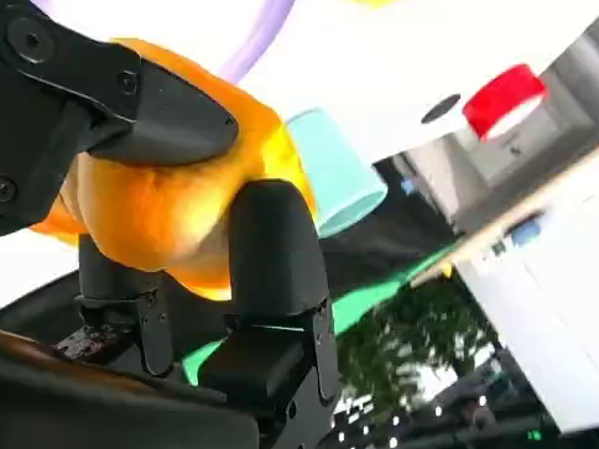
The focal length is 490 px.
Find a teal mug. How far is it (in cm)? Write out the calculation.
Pixel: (336, 175)
Endpoints: (325, 110), (356, 222)
Size in pixels = sqrt((356 - 325)^2 + (222 - 110)^2) = 116 px
Real size: about 10.6 cm
Depth = focal length * real size / size in pixels = 490 * 10.6 / 116 = 44.8 cm
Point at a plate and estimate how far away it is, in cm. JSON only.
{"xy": [261, 37], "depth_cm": 27.7}
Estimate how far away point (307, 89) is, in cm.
40.1
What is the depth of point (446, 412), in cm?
432.2
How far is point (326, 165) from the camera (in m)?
0.420
